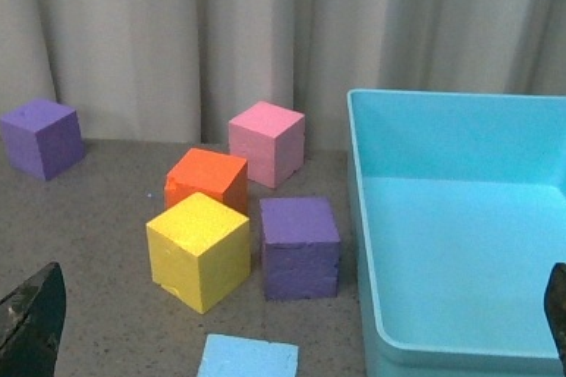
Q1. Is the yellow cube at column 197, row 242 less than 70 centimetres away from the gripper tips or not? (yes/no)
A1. yes

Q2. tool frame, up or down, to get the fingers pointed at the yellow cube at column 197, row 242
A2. down

